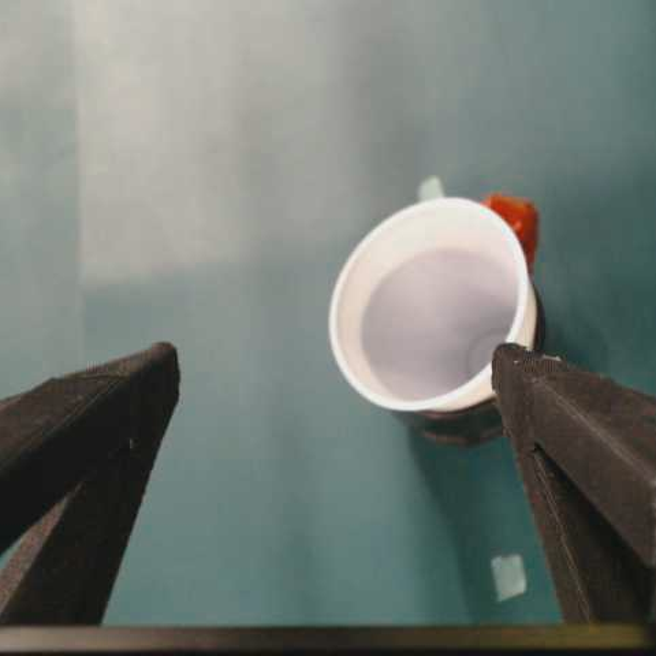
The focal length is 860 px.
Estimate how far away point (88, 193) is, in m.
0.465
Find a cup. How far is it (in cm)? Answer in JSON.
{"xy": [435, 290], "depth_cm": 35.9}
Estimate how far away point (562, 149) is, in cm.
42.2
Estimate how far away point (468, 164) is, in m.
0.429
